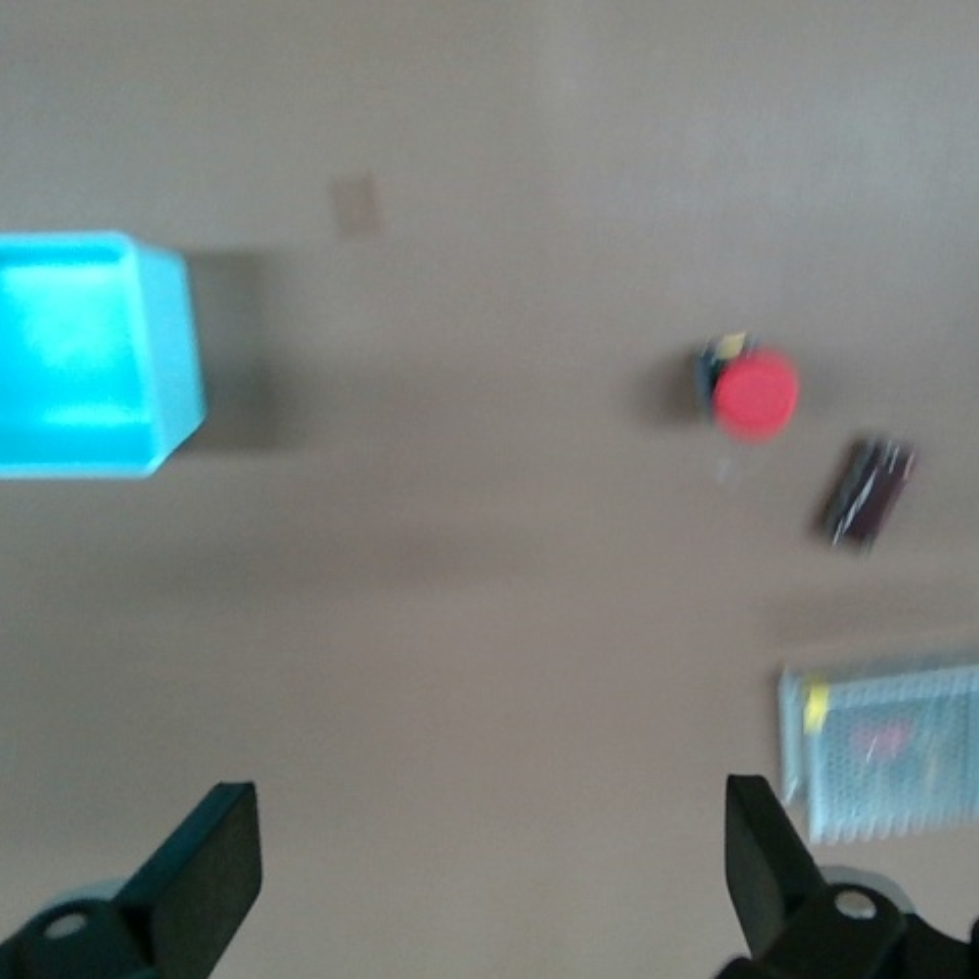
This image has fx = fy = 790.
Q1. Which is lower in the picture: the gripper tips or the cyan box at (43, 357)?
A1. the gripper tips

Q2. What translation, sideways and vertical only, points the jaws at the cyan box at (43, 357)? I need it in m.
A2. left: 0.264, up: 0.115

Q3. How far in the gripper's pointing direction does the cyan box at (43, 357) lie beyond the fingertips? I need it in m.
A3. 0.274

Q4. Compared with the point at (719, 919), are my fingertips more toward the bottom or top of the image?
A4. top

